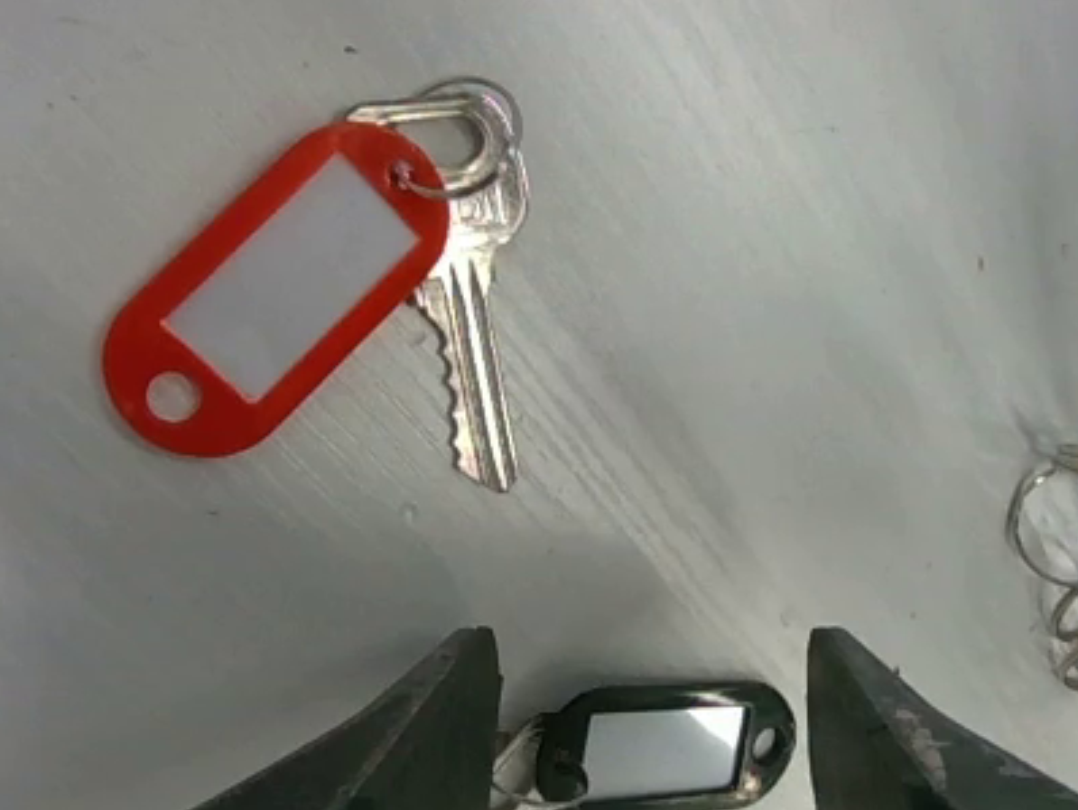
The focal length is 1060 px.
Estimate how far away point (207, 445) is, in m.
0.129
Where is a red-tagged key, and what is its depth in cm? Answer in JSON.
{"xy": [331, 239], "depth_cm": 13.0}
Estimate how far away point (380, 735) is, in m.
0.102
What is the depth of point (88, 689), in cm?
12.9
